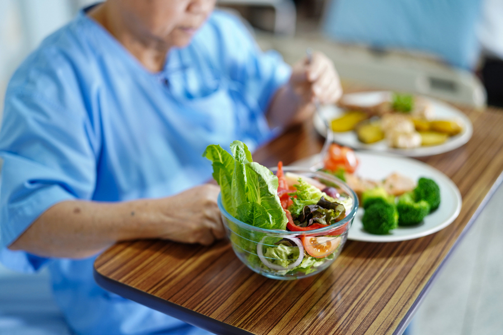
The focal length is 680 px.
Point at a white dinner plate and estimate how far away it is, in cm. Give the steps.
Pixel: (412, 171)
Opposite edges: (298, 161), (456, 215)
Span in pixels = √((456 − 298)² + (215 − 161)²) = 167 px
True span ≈ 24.8 cm
Distance = focal length × true span / span in pixels = 680 × 24.8 / 167 = 101.0 cm
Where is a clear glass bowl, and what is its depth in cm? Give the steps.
Pixel: (302, 241)
Opposite edges: (238, 257), (355, 214)
Span in pixels = √((355 − 238)² + (257 − 214)²) = 125 px
True span ≈ 14.9 cm
Distance = focal length × true span / span in pixels = 680 × 14.9 / 125 = 81.1 cm
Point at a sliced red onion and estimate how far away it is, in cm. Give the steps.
Pixel: (280, 266)
Opposite edges: (258, 255), (303, 254)
Span in pixels = √((303 − 258)² + (255 − 254)²) = 45 px
True span ≈ 5.4 cm
Distance = focal length × true span / span in pixels = 680 × 5.4 / 45 = 81.6 cm
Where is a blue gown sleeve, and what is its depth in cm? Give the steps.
Pixel: (249, 61)
Opposite edges: (214, 13), (274, 94)
Span in pixels = √((274 − 214)² + (94 − 13)²) = 101 px
True span ≈ 20.2 cm
Distance = focal length × true span / span in pixels = 680 × 20.2 / 101 = 136.0 cm
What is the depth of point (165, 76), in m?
1.148
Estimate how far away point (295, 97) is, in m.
1.265
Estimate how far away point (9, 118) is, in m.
0.967
